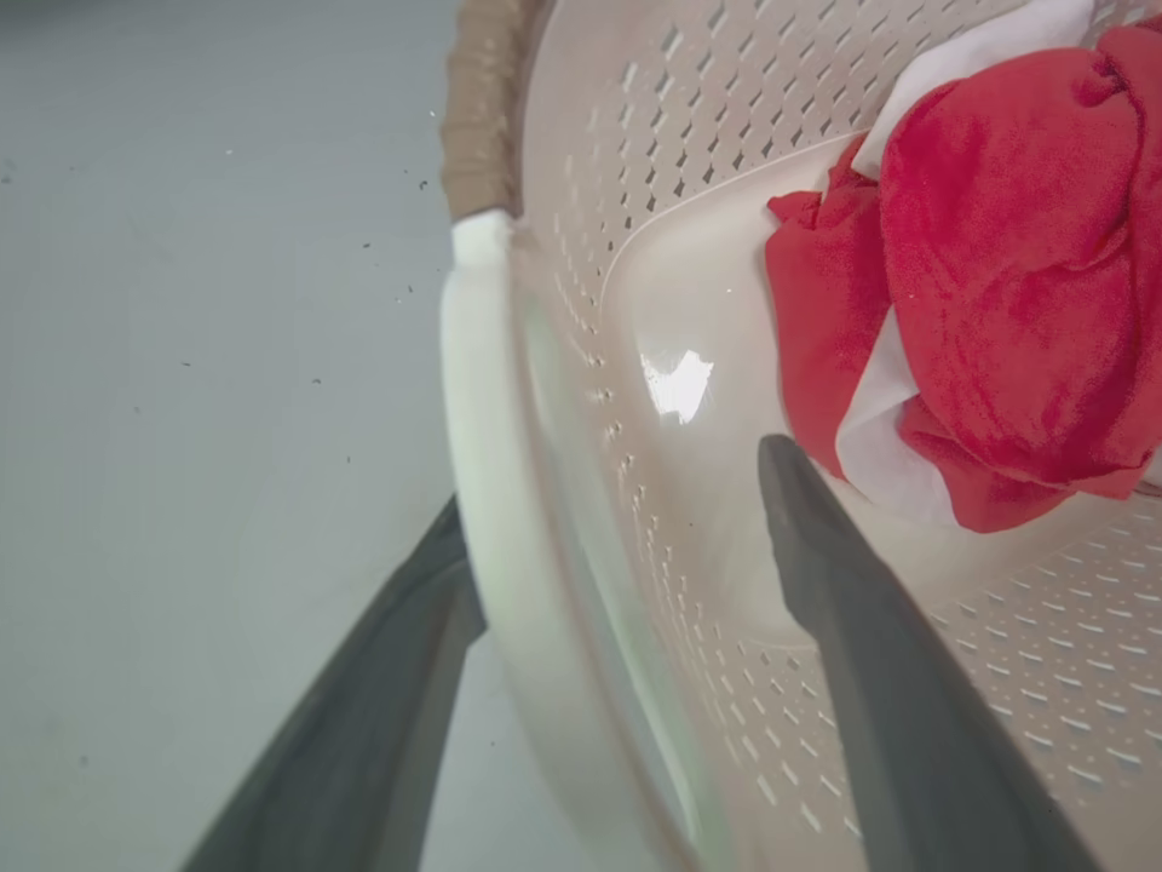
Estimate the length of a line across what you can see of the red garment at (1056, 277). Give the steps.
Actual span ≈ 15.2 cm
Edge pixels: (992, 68), (1124, 497)
Apparent span = √((1124 - 992)² + (497 - 68)²) = 449 px
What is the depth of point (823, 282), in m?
0.232
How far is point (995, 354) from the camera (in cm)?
20.2
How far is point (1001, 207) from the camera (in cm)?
18.8
